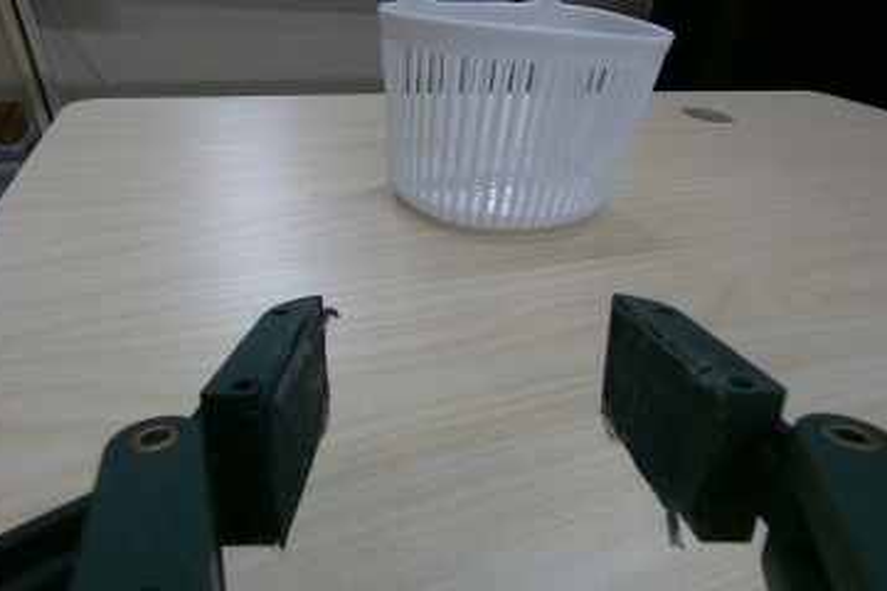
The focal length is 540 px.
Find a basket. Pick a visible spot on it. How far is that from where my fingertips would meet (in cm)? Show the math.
Where the fingertips would meet: pixel (471, 331), depth ~ 11.4 cm
Basket: pixel (518, 80), depth ~ 22.7 cm
Ahead = object depth - fingertip depth = 22.7 - 11.4 = 11.3 cm
Right of the fingertips ~ 3.0 cm
Down from the fingertips ~ -10.0 cm
Distance = sqrt(ahead**2 + right**2 + down**2) = sqrt(11.3**2 + 3.0**2 + (-10.0)**2) = 15.4 cm
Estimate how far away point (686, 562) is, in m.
0.137
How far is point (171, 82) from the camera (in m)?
1.405
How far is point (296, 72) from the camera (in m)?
1.496
